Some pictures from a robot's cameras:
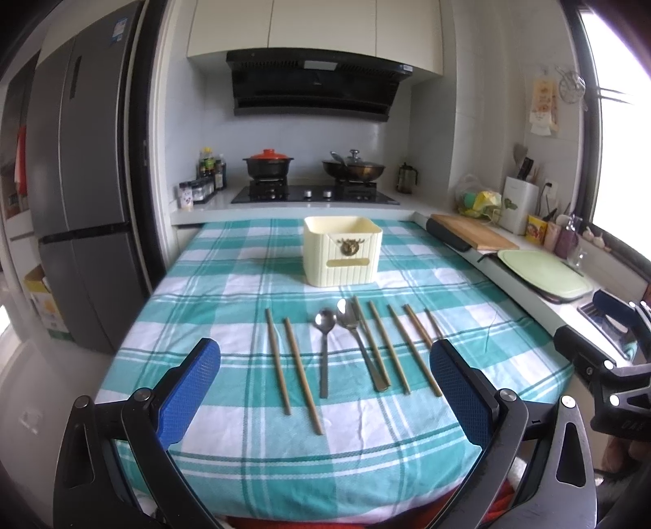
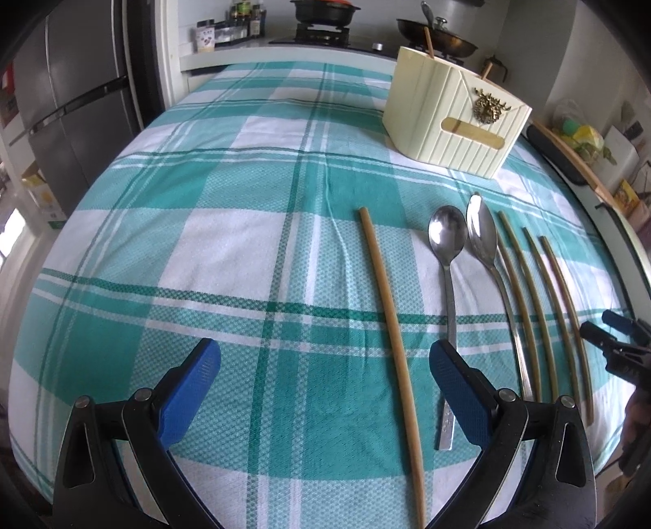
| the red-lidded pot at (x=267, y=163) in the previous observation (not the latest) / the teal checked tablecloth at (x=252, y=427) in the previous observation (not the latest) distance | 106.4 cm. |
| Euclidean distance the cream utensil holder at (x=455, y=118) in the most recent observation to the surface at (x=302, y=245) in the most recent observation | 21.7 cm. |
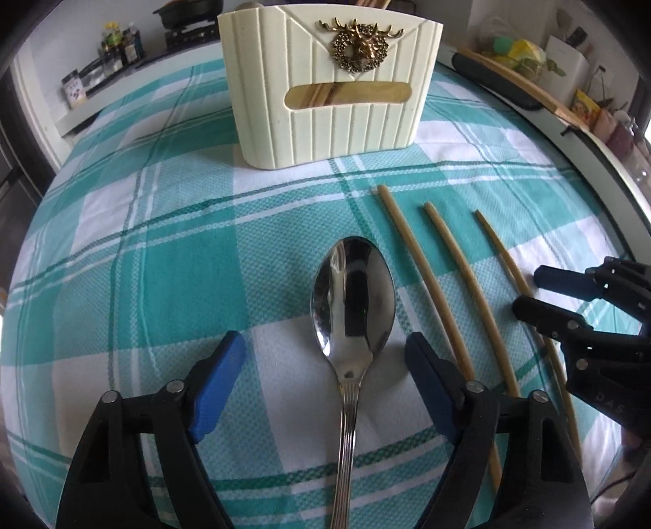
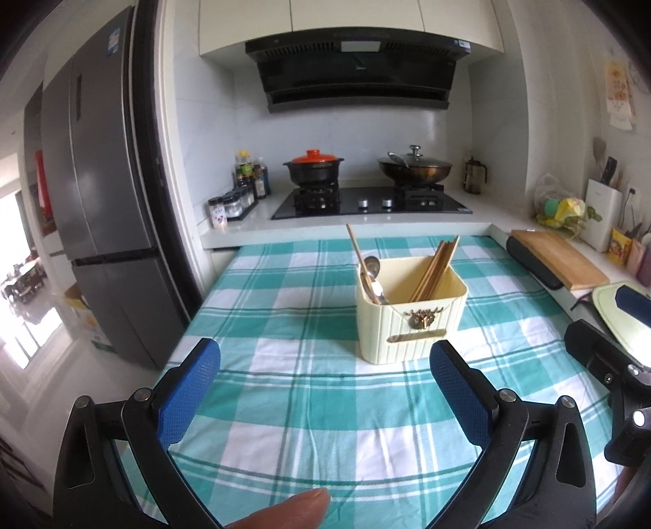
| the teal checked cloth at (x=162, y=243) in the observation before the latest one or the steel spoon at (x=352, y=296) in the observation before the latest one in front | The steel spoon. |
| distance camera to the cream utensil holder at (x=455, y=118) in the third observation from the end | 20.8 cm. |
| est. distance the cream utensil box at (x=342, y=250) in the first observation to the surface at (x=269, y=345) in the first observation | 24.3 cm. |
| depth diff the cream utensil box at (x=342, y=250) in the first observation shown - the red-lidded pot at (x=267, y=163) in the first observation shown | -53.8 cm. |
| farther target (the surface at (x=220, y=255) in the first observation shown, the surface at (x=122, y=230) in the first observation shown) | The surface at (x=122, y=230) in the first observation shown. |
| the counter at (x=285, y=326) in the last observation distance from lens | 47.8 cm. |
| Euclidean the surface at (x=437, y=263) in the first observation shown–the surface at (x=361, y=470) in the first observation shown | 61.3 cm. |
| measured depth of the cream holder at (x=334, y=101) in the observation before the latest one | 14.4 cm. |
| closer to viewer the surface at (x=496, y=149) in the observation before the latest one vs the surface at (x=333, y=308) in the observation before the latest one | The surface at (x=333, y=308) in the observation before the latest one. |
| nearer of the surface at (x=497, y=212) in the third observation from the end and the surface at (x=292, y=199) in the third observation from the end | The surface at (x=292, y=199) in the third observation from the end. |
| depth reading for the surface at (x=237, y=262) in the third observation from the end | 15.8 cm. |
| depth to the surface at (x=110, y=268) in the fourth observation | 84.5 cm. |
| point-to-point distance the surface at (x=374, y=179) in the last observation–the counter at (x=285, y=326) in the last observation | 101.3 cm. |
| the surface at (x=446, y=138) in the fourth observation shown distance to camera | 108.8 cm. |
